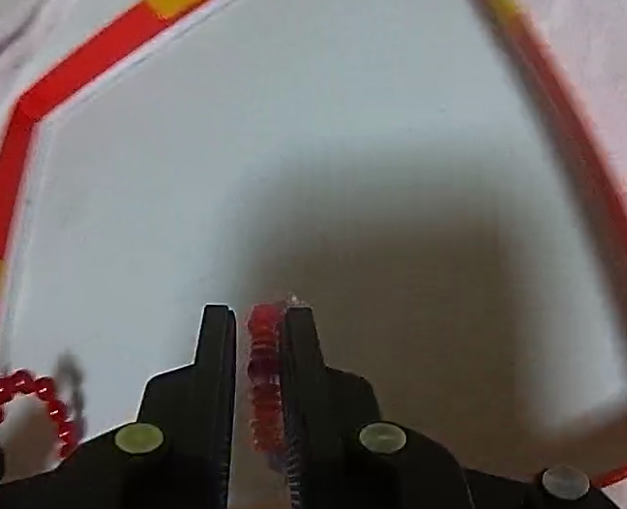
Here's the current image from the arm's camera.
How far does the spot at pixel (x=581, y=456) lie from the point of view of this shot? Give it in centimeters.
12.9 centimeters.
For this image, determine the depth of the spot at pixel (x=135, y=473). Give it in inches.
That's 2.9 inches.
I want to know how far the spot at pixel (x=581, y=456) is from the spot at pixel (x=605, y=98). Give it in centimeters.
Straight line: 10.7 centimeters.
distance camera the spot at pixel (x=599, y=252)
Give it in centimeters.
That's 14.7 centimeters.
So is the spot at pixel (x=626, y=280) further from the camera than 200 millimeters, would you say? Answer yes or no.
no
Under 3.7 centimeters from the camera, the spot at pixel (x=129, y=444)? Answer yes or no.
no
